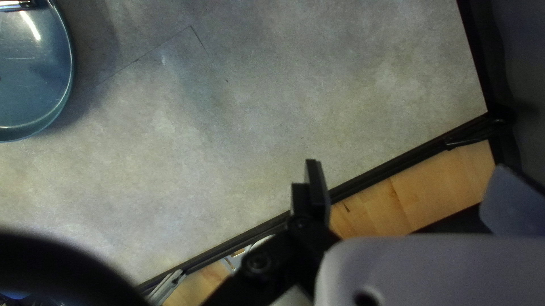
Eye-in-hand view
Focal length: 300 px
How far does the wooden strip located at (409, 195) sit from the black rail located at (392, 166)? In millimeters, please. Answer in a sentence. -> The distance of the black rail located at (392, 166) from the wooden strip located at (409, 195) is about 74 millimetres.
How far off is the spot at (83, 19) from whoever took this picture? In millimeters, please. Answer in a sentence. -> In this image, the depth of the spot at (83, 19) is roughly 365 millimetres.
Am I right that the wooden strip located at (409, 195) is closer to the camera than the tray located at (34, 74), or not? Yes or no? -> No
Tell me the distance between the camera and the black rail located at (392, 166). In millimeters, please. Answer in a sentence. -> The scene depth at the black rail located at (392, 166) is 449 millimetres.
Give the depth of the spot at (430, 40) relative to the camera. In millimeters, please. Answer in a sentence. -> The spot at (430, 40) lies at roughly 390 millimetres from the camera.
